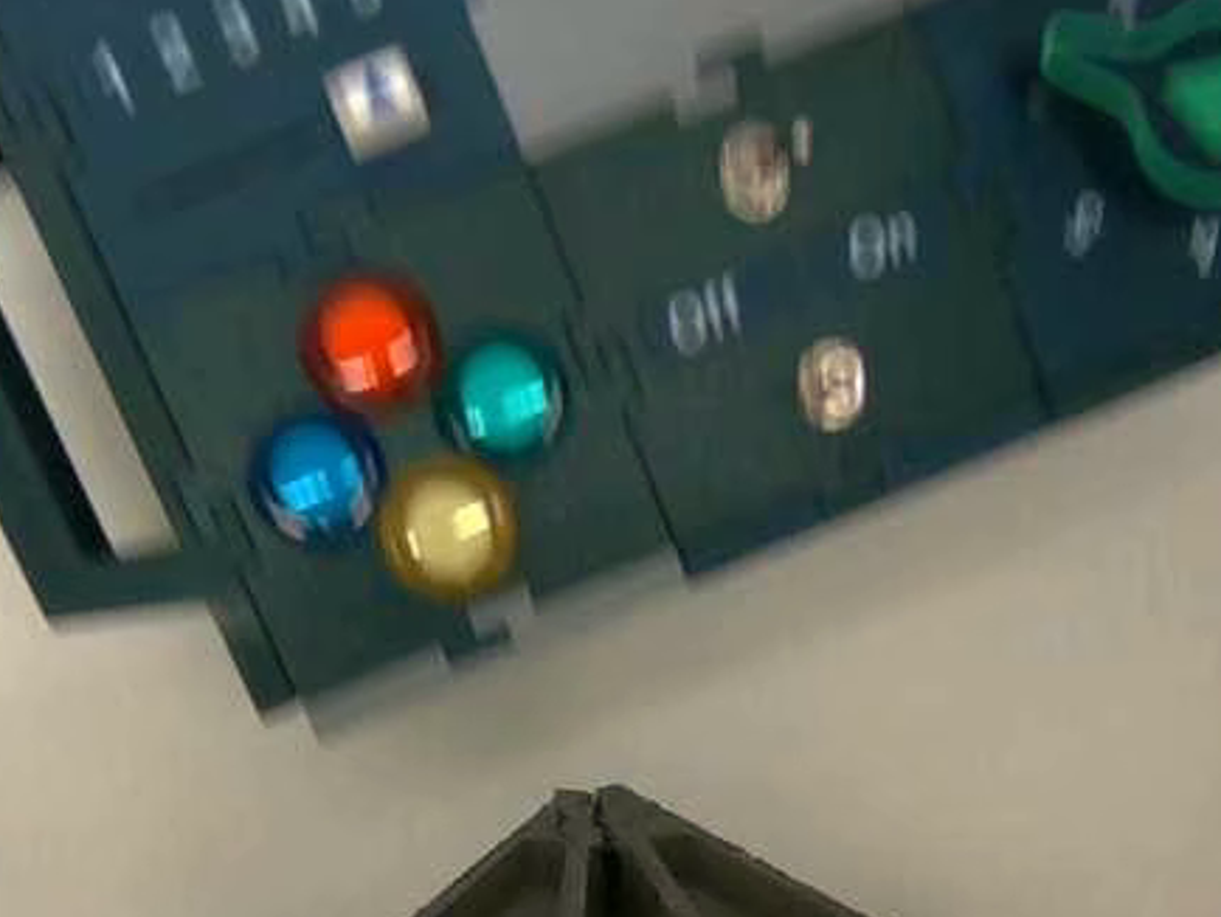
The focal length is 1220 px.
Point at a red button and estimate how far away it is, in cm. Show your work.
Pixel: (369, 338)
Edge pixels: (350, 276), (388, 408)
Size in pixels = √((388 - 350)² + (408 - 276)²) = 137 px
True size ≈ 3.1 cm
Depth = focal length × true size / size in pixels = 1220 × 3.1 / 137 = 27.6 cm
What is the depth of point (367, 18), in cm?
27.4
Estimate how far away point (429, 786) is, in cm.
39.1
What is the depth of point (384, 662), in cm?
29.5
